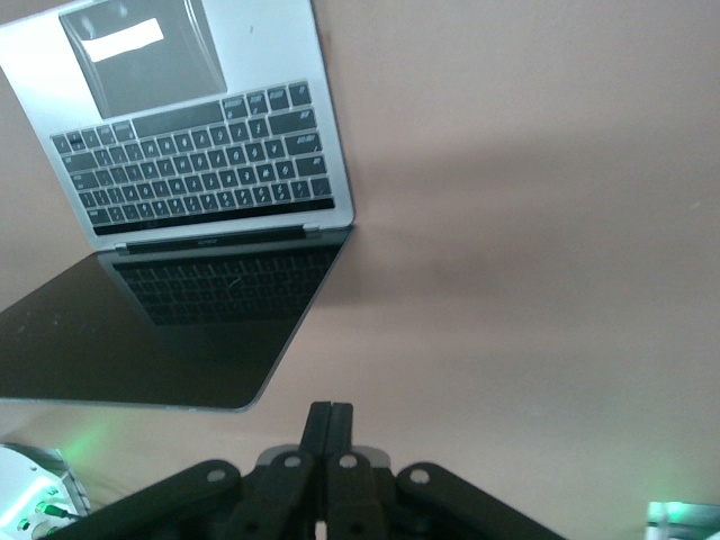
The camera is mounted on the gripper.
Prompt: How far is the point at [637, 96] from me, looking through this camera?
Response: 290 millimeters

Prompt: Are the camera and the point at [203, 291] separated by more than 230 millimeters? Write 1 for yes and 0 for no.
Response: 1

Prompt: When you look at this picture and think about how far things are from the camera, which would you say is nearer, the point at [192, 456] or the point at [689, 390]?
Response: the point at [689, 390]

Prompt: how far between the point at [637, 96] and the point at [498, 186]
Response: 106 millimeters

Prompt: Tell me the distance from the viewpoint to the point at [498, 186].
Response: 339 millimeters

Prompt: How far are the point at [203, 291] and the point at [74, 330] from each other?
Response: 96 millimeters

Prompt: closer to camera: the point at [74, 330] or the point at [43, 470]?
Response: the point at [74, 330]

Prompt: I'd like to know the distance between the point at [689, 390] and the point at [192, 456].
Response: 596 millimeters

